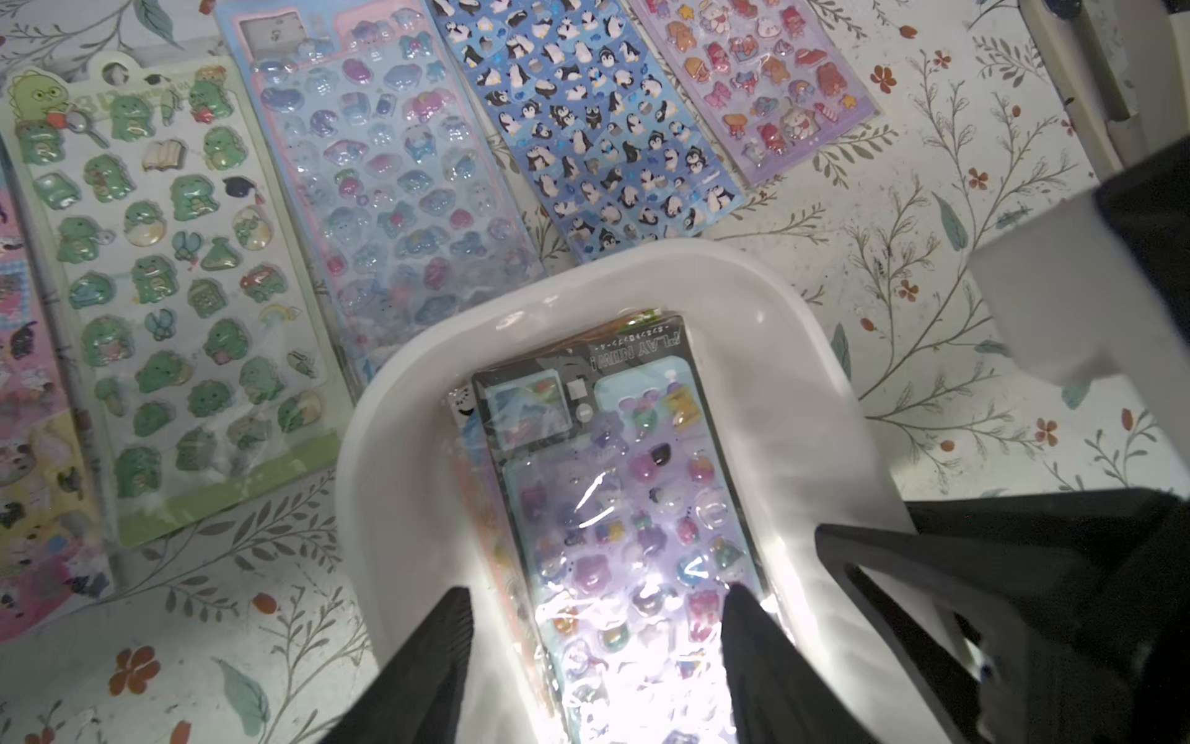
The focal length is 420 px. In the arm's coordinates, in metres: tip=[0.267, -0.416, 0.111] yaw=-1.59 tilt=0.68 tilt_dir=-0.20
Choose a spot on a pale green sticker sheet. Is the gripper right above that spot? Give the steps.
Pale green sticker sheet: pixel (217, 398)
Spot straight below the gripper: (571, 554)
Error right in the image ~ -0.147 m
Error up in the image ~ 0.055 m
Image right, in the arm's axes = (cos(yaw), sin(yaw)) = (cos(-1.59), sin(-1.59)) = (-0.019, -1.000)
Image up, in the arm's axes = (-sin(yaw), cos(yaw)) = (1.000, -0.019)
Move = error right * image right + error up * image up = -0.147 * (-0.019, -1.000) + 0.055 * (1.000, -0.019) = (0.058, 0.146) m
New position = tip + move = (0.267, -0.416) + (0.058, 0.146) = (0.325, -0.270) m
Distance to move = sqrt(0.058**2 + 0.146**2) = 0.157 m
Lined up (within 0.02 m)? 0.157 >= 0.02, so no
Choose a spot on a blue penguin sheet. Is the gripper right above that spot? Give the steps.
Blue penguin sheet: pixel (609, 146)
Spot straight below the gripper: (571, 554)
Error right in the image ~ 0.021 m
Error up in the image ~ 0.181 m
Image right, in the arm's axes = (cos(yaw), sin(yaw)) = (cos(-1.59), sin(-1.59)) = (-0.019, -1.000)
Image up, in the arm's axes = (-sin(yaw), cos(yaw)) = (1.000, -0.019)
Move = error right * image right + error up * image up = 0.021 * (-0.019, -1.000) + 0.181 * (1.000, -0.019) = (0.181, -0.024) m
New position = tip + move = (0.267, -0.416) + (0.181, -0.024) = (0.448, -0.440) m
Distance to move = sqrt(0.181**2 + (-0.024)**2) = 0.183 m
Lined up (within 0.02 m)? 0.183 >= 0.02, so no
